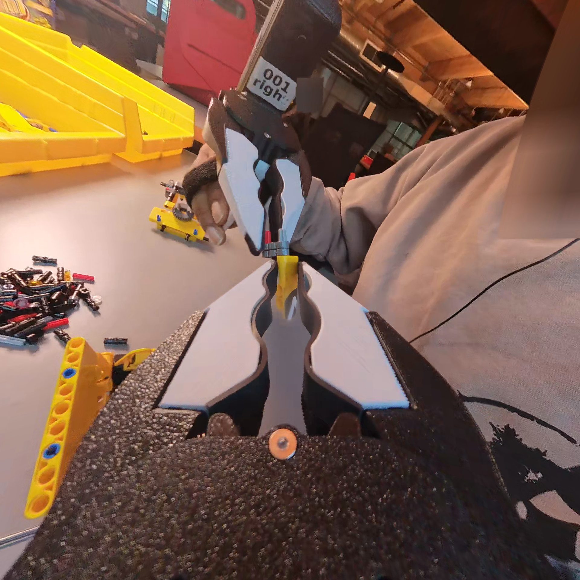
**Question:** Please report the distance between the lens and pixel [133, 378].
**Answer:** 70 millimeters

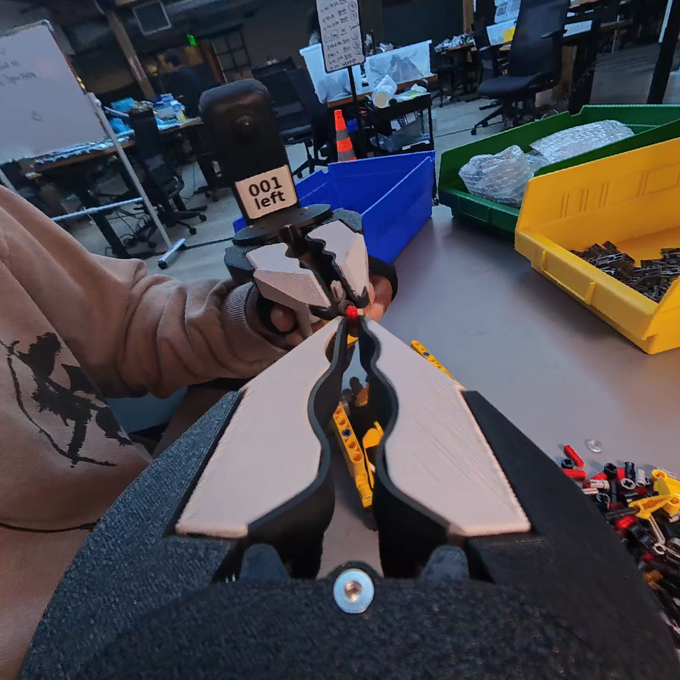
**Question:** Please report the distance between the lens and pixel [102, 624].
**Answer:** 51 millimeters

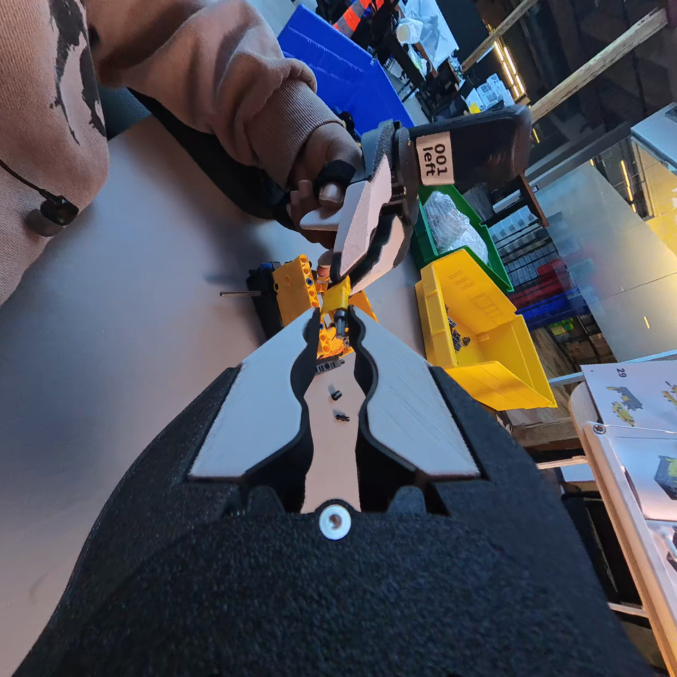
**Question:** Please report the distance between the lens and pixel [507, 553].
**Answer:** 48 millimeters

